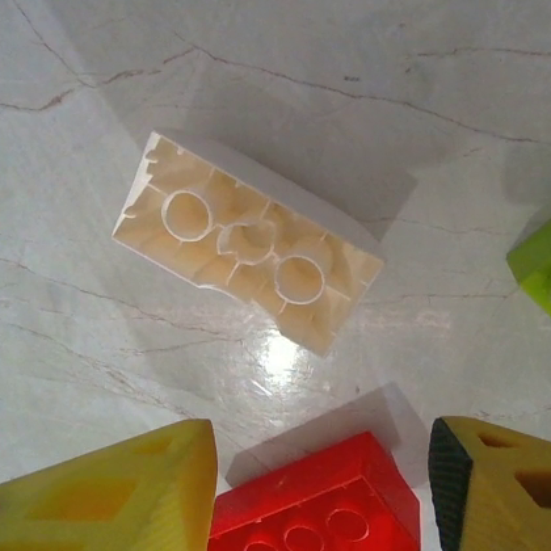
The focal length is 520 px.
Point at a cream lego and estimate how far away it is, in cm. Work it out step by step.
Location: (249, 257)
Edge pixels: (137, 173), (358, 298)
Apparent size = sqrt((358 - 137)^2 + (298 - 173)^2) = 254 px
Real size ≈ 6.3 cm
Distance = focal length * real size / apparent size = 520 * 6.3 / 254 = 12.9 cm
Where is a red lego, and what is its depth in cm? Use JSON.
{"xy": [315, 520], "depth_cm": 15.3}
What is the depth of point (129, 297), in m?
0.166
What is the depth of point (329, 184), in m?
0.142
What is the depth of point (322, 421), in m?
0.168
